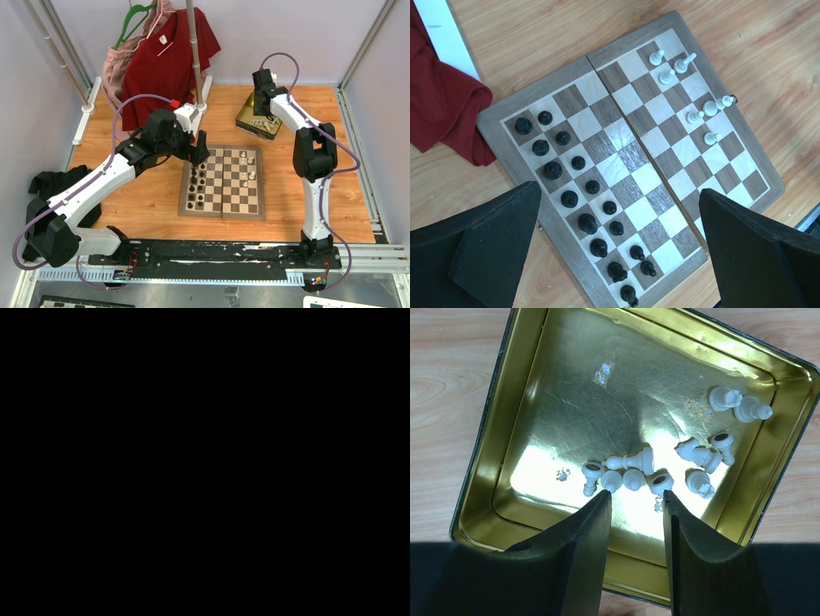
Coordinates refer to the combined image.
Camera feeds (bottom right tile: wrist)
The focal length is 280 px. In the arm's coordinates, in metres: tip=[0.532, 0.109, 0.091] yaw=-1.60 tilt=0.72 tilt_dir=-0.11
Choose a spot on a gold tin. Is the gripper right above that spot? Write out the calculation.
Gold tin: pixel (571, 392)
Going straight down, the gripper lands at: (634, 476)
Error right in the picture ≈ -0.043 m
Error up in the picture ≈ 0.061 m
Picture right, in the arm's axes = (cos(yaw), sin(yaw)) = (cos(-1.60), sin(-1.60)) = (-0.029, -1.000)
Picture up, in the arm's axes = (-sin(yaw), cos(yaw)) = (1.000, -0.029)
Move = error right × picture right + error up × picture up = -0.043 × (-0.029, -1.000) + 0.061 × (1.000, -0.029) = (0.062, 0.041) m
New position = tip + move = (0.532, 0.109) + (0.062, 0.041) = (0.594, 0.150) m
Length of the move = √(0.062² + 0.041²) = 0.074 m
Lined up (within 0.02 m)? 0.074 ≥ 0.02, so no
